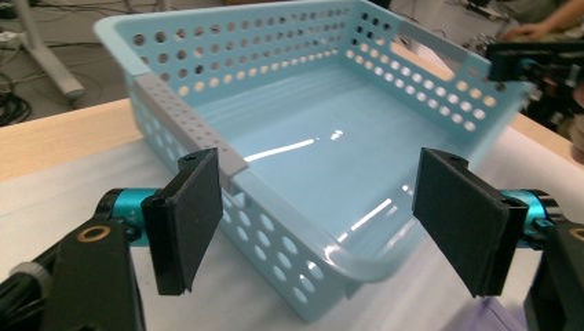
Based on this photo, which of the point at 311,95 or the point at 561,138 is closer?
the point at 311,95

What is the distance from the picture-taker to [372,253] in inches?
8.03

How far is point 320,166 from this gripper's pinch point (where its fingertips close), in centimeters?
14.0

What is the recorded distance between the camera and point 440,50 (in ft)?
1.018

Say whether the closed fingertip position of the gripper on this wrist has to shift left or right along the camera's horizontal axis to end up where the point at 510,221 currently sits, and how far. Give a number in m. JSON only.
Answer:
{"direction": "right", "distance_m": 0.041}

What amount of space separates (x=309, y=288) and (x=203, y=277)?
6.5cm

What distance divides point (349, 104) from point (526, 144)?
0.771 feet

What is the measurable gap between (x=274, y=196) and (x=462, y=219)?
0.206 ft

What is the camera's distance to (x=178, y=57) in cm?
22.6

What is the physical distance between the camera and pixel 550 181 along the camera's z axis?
321mm

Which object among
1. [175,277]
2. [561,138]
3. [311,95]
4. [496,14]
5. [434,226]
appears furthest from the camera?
[496,14]

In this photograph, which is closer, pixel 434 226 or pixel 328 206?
pixel 434 226

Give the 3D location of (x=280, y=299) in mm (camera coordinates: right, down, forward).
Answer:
(-7, 77, 170)

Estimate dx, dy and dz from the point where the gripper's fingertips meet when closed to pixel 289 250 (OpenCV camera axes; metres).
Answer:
(-0.011, 0.031, 0.023)

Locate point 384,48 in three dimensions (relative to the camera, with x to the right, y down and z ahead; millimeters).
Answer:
(110, -138, 352)

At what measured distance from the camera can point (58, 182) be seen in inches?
7.41

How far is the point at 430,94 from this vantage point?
0.333m

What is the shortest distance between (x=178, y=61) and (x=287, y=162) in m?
0.114

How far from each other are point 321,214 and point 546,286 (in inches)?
6.17

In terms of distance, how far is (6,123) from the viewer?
1041mm

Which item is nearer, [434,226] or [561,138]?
[434,226]

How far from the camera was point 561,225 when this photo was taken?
0.065 metres

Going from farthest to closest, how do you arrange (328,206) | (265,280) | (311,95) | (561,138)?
(561,138) > (311,95) > (328,206) > (265,280)

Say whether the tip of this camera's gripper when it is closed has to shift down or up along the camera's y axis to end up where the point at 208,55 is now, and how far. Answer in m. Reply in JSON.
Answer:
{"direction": "up", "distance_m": 0.097}

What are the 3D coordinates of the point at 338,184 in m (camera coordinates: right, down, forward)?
(0.037, 0.015, 0.242)

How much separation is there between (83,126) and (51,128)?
2.0 cm

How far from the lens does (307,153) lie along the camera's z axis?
0.260m
